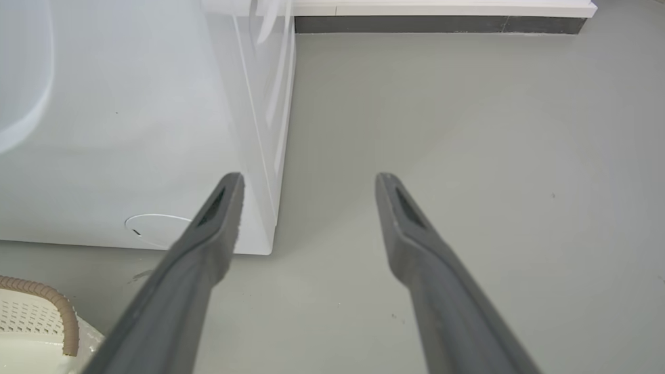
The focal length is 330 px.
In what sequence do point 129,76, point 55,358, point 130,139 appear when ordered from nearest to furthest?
1. point 129,76
2. point 130,139
3. point 55,358

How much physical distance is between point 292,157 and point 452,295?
20.77 inches

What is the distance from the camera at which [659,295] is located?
0.465m

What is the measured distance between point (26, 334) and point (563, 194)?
0.790m

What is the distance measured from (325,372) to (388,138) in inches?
15.26

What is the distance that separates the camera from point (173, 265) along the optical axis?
0.244 feet

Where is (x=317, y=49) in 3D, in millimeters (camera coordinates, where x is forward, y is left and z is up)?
(765, 37, 327)

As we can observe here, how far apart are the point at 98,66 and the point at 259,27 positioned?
0.169 m

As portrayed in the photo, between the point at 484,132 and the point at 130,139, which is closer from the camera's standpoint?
the point at 130,139

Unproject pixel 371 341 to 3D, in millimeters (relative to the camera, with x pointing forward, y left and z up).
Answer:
(428, -47, -191)

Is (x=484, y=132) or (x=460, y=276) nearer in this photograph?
(x=460, y=276)

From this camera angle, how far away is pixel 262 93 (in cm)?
34.3

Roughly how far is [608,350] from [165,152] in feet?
1.801

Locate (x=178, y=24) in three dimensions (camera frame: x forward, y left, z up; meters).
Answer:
(0.170, 0.085, 0.090)

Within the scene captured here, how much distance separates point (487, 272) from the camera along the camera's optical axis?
0.480 m

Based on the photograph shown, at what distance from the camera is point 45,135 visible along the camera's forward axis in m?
0.241

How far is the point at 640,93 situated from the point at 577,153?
25.4cm

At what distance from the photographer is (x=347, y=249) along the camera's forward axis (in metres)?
0.494

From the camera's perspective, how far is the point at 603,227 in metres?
0.520

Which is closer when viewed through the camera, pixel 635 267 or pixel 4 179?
pixel 4 179

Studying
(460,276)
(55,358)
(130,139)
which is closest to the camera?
(460,276)

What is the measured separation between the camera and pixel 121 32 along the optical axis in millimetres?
172

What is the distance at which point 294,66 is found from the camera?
728mm
